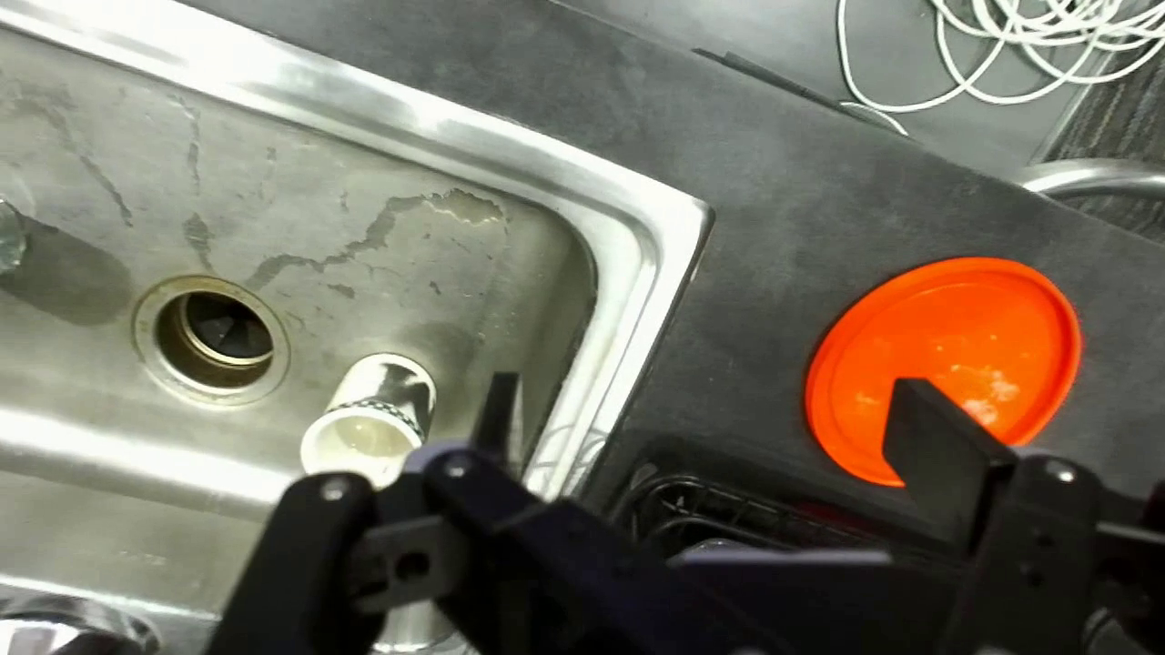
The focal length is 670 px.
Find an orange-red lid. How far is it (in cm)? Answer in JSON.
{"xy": [968, 324], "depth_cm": 38.4}
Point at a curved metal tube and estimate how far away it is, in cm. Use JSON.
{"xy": [1066, 178], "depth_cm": 43.5}
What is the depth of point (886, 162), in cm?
33.9
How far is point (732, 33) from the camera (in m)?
1.090
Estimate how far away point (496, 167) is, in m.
0.326
